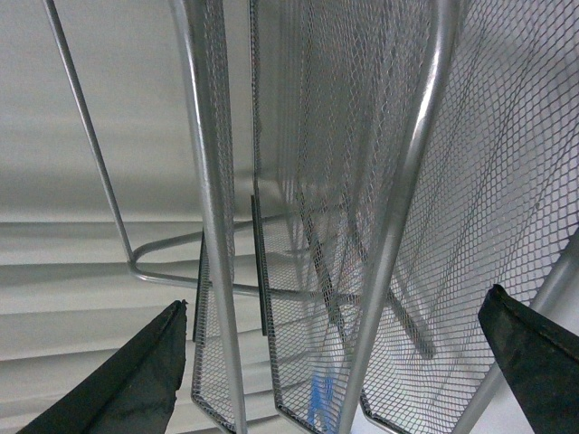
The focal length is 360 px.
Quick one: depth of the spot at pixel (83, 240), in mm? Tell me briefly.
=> Looking through the camera, the spot at pixel (83, 240) is about 454 mm away.
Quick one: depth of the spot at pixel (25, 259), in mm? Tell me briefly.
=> Looking through the camera, the spot at pixel (25, 259) is about 462 mm away.
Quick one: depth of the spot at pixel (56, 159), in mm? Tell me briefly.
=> Looking through the camera, the spot at pixel (56, 159) is about 439 mm away.
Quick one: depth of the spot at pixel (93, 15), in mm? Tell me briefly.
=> Looking through the camera, the spot at pixel (93, 15) is about 368 mm away.
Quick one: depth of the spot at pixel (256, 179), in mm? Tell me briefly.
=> Looking through the camera, the spot at pixel (256, 179) is about 485 mm away.
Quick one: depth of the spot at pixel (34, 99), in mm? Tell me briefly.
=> Looking through the camera, the spot at pixel (34, 99) is about 401 mm away.
